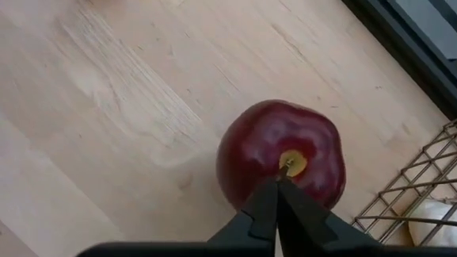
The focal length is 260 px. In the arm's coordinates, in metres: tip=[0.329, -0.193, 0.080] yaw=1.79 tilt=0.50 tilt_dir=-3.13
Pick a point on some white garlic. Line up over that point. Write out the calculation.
White garlic: pixel (432, 212)
Where the gripper would land: (256, 183)
Gap right in the picture ≈ 0.129 m
Gap up in the picture ≈ -0.020 m
Picture right, in the arm's axes = (cos(yaw), sin(yaw)) = (cos(1.79), sin(1.79)) = (-0.217, 0.976)
Picture up, in the arm's axes = (-sin(yaw), cos(yaw)) = (-0.976, -0.217)
Move = gap right * picture right + gap up * picture up = 0.129 * (-0.217, 0.976) + (-0.020) * (-0.976, -0.217) = (-0.008, 0.130) m
Goal = tip + move = (0.329, -0.193) + (-0.008, 0.130) = (0.321, -0.063) m
Length of the move = sqrt((-0.008)^2 + 0.130^2) = 0.130 m
Lined up before moving (within 0.02 m)? 0.130 >= 0.02, so no
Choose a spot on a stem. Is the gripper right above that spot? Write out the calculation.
Stem: pixel (292, 165)
Where the gripper would land: (256, 183)
Gap right in the picture ≈ 0.008 m
Gap up in the picture ≈ 0.010 m
Picture right, in the arm's axes = (cos(yaw), sin(yaw)) = (cos(1.79), sin(1.79)) = (-0.217, 0.976)
Picture up, in the arm's axes = (-sin(yaw), cos(yaw)) = (-0.976, -0.217)
Move = gap right * picture right + gap up * picture up = 0.008 * (-0.217, 0.976) + 0.010 * (-0.976, -0.217) = (-0.011, 0.006) m
Goal = tip + move = (0.329, -0.193) + (-0.011, 0.006) = (0.318, -0.187) m
Length of the move = sqrt((-0.011)^2 + 0.006^2) = 0.013 m
Lined up (within 0.02 m)? 0.013 < 0.02, so yes
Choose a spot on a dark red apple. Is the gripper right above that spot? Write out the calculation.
Dark red apple: pixel (269, 147)
Where the gripper would land: (256, 183)
Gap right in the picture ≈ -0.003 m
Gap up in the picture ≈ 0.019 m
Picture right, in the arm's axes = (cos(yaw), sin(yaw)) = (cos(1.79), sin(1.79)) = (-0.217, 0.976)
Picture up, in the arm's axes = (-sin(yaw), cos(yaw)) = (-0.976, -0.217)
Move = gap right * picture right + gap up * picture up = -0.003 * (-0.217, 0.976) + 0.019 * (-0.976, -0.217) = (-0.018, -0.007) m
Goal = tip + move = (0.329, -0.193) + (-0.018, -0.007) = (0.311, -0.200) m
Length of the move = sqrt((-0.018)^2 + (-0.007)^2) = 0.019 m
Lined up (within 0.02 m)? 0.019 < 0.02, so yes
